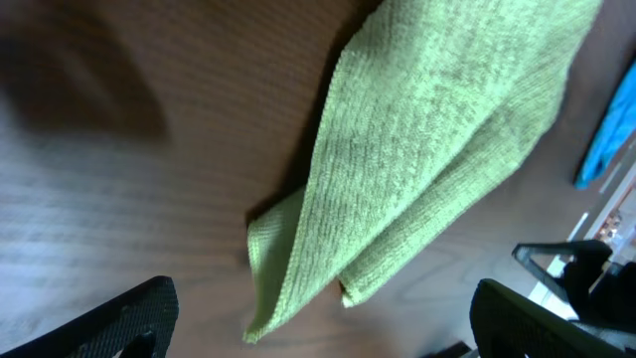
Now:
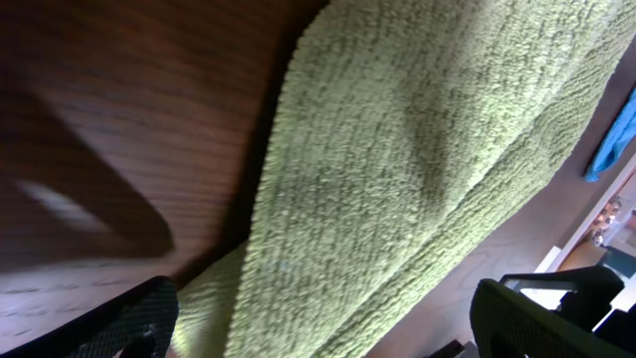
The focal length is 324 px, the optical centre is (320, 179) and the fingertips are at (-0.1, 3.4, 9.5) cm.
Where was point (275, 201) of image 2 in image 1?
[325, 153]
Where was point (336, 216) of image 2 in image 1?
[363, 165]
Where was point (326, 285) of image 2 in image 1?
[357, 211]
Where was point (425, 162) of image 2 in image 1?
[421, 133]
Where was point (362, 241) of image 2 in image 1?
[380, 183]
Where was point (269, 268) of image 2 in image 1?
[321, 196]
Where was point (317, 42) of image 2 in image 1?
[353, 53]
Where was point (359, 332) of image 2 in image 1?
[376, 267]
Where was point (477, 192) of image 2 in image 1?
[463, 166]
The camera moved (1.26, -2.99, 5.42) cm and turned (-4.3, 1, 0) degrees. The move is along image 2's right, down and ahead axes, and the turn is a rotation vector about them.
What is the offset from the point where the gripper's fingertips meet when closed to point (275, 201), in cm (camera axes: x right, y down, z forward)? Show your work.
Same point in image 1: (325, 153)
Lens distortion: small
Corrected for the turn = (325, 153) rotated by (4.3, -1, 0) degrees = (319, 128)
Parallax in y = 128 - 201 = -73 px
Pixels from centre = 128 - 179 = -51 px
Depth = (focal length · move down - pixels from centre · move ahead) / parallax = (324 · (-2.99) - (-51) · 5.42) / (-73) = (-968.76 - (-276.42)) / (-73) = -692.34 / (-73) = 9.5 cm
Right of the camera = (x - centre x) · depth / focal length = (275 - 320) · 9.5 / 324 = -1.3 cm
Down from the camera = (y - centre y) · depth / focal length = (201 - 179) · 9.5 / 324 = 0.6 cm
Offset = (right, down, depth) - fingertips = (-1.3, 0.6, 9.5) - (-0.1, 3.4, 9.5) = (-1.2, -2.8, 0.0) cm
If I closed now, would that point be between the fingertips? no
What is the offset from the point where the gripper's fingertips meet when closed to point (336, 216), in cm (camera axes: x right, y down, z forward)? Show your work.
Same point in image 1: (363, 165)
Lens distortion: small
Corrected for the turn = (363, 165) rotated by (4.3, -1, 0) degrees = (357, 141)
Parallax in y = 141 - 216 = -75 px
Pixels from centre = 141 - 179 = -38 px
Depth = (focal length · move down - pixels from centre · move ahead) / parallax = (324 · (-2.99) - (-38) · 5.42) / (-75) = (-968.76 - (-205.96)) / (-75) = -762.8 / (-75) = 10.2 cm
Right of the camera = (x - centre x) · depth / focal length = (336 - 320) · 10.2 / 324 = 0.5 cm
Down from the camera = (y - centre y) · depth / focal length = (216 - 179) · 10.2 / 324 = 1.2 cm
Offset = (right, down, depth) - fingertips = (0.5, 1.2, 10.2) - (-0.1, 3.4, 9.5) = (0.6, -2.2, 0.7) cm
If I closed now, would that point be between the fingertips? no
